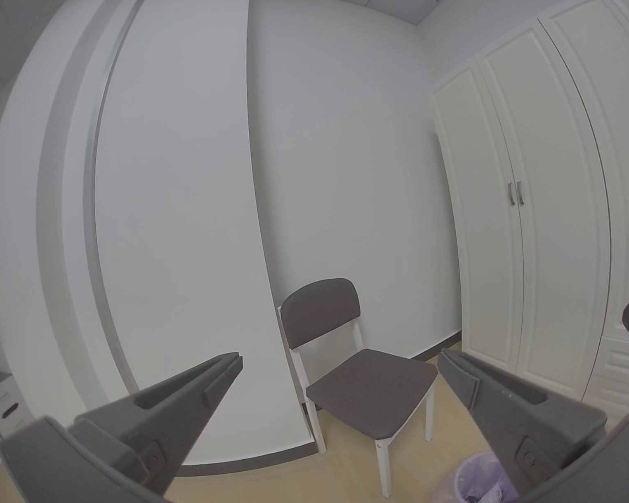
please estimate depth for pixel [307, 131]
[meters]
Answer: 1.054 meters
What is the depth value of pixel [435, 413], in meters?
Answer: 0.824 meters
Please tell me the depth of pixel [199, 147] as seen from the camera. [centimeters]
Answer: 66.9 centimeters
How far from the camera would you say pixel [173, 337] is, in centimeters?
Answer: 65.8 centimeters
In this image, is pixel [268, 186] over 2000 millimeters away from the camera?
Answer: no
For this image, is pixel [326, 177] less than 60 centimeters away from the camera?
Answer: no
